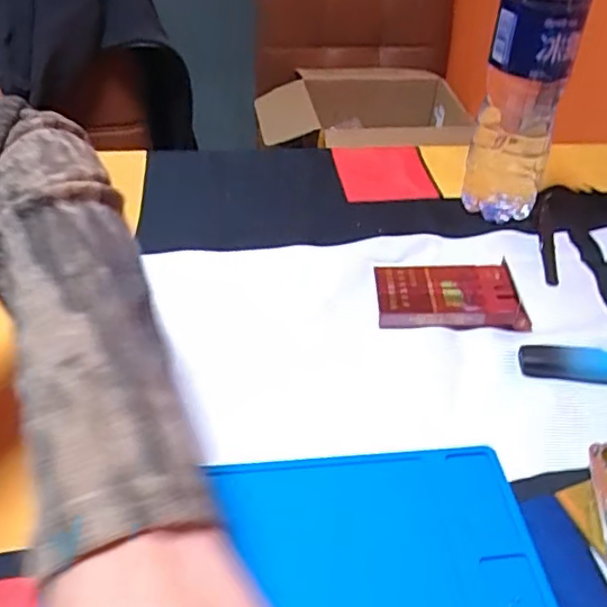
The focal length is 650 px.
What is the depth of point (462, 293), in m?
0.448
